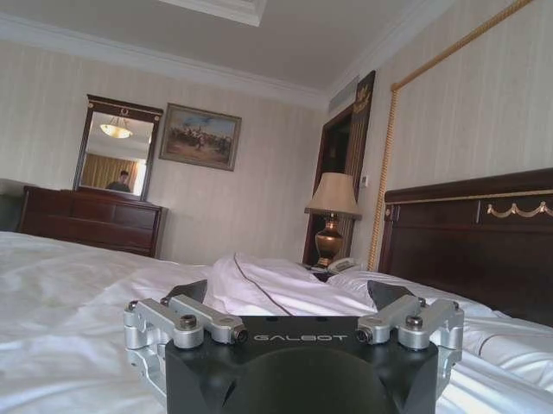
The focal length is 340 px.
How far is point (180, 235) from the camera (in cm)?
359.0
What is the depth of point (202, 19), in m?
2.839
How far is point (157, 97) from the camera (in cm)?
357.2
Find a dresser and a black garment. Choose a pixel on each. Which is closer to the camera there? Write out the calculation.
Dresser: pixel (110, 222), depth ≈ 301.4 cm
Black garment: pixel (116, 185), depth ≈ 345.5 cm
Compare the depths: 301.4 < 345.5
Answer: dresser
